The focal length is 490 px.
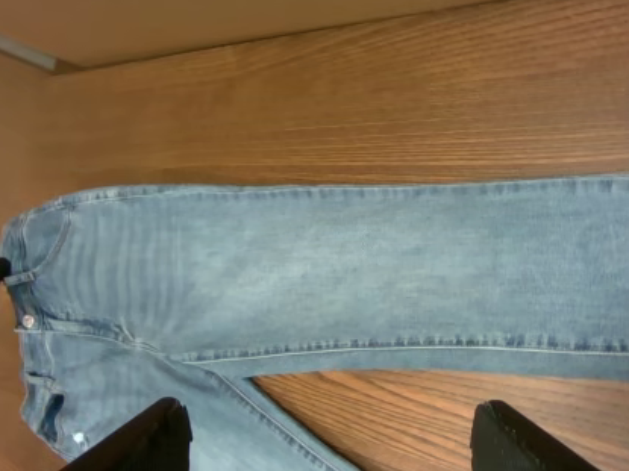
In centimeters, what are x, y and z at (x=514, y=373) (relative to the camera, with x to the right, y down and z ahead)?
(16.7, 11.5, 40.2)

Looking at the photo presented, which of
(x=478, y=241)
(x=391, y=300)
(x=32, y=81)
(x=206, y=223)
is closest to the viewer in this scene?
(x=478, y=241)

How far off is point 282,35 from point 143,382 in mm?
476

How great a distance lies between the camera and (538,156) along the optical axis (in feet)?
1.378

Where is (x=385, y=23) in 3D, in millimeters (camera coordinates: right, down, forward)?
(77, -228, 530)

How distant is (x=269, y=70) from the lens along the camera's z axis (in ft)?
2.024

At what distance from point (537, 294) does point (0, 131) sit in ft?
3.024

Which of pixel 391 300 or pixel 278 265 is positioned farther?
pixel 278 265

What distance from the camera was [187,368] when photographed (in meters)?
0.605

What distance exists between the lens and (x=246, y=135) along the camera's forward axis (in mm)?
619

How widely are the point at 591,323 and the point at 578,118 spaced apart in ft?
0.558

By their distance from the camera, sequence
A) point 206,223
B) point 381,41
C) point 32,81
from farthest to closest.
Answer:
point 32,81
point 206,223
point 381,41

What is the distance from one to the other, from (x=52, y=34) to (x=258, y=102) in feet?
1.148

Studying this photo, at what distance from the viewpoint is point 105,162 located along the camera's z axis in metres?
0.782

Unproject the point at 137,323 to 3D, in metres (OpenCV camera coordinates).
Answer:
(-0.234, 0.117, 0.655)

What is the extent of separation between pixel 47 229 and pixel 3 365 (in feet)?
1.058

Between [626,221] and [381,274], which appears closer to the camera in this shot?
[626,221]

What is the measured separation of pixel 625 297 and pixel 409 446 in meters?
0.222

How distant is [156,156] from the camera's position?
2.341 ft

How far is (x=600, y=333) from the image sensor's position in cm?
37.2

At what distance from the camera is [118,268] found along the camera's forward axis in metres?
0.667

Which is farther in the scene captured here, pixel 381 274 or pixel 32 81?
pixel 32 81

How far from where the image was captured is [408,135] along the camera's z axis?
19.43 inches
